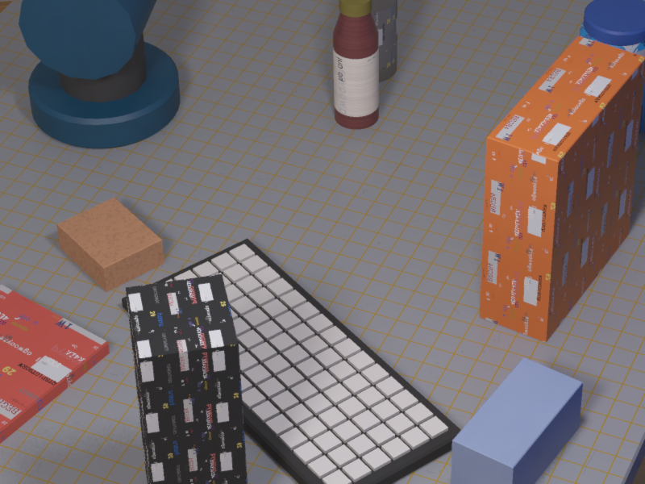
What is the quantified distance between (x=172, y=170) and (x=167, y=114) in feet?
0.224

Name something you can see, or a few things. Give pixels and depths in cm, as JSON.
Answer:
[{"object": "keyboard", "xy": [318, 382], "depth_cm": 164.5}]

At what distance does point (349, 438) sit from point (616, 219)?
1.083 feet

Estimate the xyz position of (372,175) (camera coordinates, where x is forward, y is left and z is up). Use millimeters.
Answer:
(1877, -46, 61)

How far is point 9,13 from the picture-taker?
6.869ft

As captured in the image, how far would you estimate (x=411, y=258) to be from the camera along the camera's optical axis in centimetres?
178.6

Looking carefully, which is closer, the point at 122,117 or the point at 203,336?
the point at 203,336

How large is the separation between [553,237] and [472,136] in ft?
1.018

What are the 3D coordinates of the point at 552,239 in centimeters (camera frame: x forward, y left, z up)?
(162.7, -18.3, 0.2)

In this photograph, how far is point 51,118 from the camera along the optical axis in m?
1.908

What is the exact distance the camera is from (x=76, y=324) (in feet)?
5.674

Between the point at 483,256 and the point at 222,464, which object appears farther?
the point at 483,256

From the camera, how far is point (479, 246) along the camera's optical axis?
1.797m

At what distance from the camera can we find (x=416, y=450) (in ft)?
5.215

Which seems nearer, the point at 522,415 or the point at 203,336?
the point at 203,336

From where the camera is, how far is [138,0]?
6.051ft

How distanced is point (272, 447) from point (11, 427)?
0.211 meters

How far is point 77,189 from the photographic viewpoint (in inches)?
73.63
